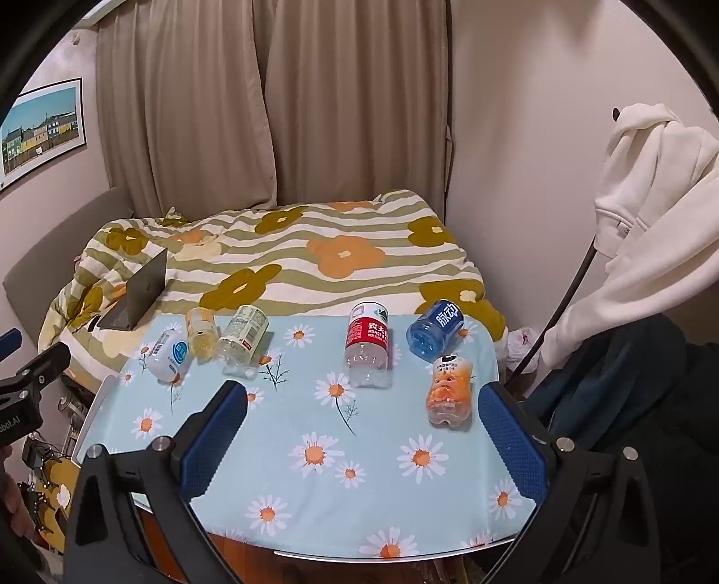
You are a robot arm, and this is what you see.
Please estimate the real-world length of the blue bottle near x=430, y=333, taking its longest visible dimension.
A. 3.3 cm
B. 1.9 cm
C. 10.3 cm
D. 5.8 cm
C
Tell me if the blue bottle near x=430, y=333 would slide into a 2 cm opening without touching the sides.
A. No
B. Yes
A
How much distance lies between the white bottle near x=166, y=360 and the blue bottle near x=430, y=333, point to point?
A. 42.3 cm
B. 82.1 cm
A
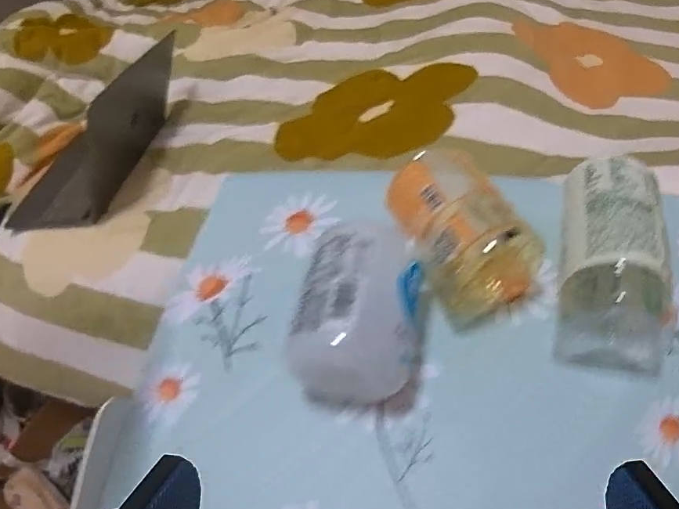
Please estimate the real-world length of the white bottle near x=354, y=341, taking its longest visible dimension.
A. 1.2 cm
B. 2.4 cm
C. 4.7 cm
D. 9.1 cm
D
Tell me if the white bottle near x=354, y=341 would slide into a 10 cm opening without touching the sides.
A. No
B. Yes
B
